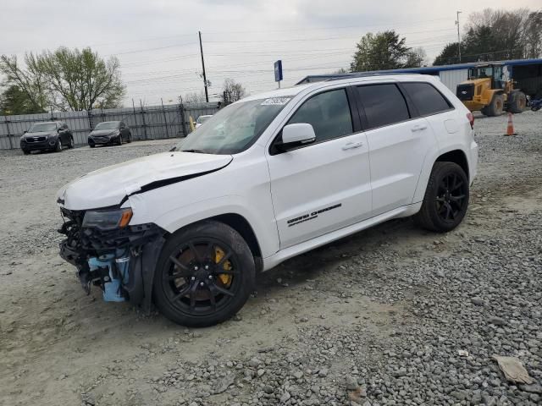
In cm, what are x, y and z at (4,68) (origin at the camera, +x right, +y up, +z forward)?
(-2868, 1445, 4847)

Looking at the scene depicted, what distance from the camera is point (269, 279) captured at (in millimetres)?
4387

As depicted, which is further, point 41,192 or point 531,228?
point 41,192

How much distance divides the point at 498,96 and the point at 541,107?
5.69 m

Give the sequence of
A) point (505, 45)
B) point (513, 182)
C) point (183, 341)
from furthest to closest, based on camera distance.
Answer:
point (505, 45)
point (513, 182)
point (183, 341)

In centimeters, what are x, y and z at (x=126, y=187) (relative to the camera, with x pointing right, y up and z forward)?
(-103, 11, 321)

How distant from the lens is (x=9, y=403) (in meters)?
2.75

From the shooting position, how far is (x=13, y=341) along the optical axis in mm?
3523

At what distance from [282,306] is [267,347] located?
65 centimetres

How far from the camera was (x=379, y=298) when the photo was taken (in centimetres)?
378

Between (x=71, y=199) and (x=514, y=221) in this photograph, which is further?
(x=514, y=221)

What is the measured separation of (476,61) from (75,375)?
73.2m

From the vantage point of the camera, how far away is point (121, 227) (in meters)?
3.12

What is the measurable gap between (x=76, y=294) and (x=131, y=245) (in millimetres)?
1556

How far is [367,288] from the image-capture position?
157 inches

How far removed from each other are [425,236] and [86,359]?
3702 mm

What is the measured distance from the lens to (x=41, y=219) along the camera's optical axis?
7.38m

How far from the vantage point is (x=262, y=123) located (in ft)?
13.0

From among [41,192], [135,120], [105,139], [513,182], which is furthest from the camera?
[135,120]

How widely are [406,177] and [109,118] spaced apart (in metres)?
31.4

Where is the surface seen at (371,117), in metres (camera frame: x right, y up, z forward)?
(1.00, 0.85, 4.49)

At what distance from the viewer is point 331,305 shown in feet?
12.2
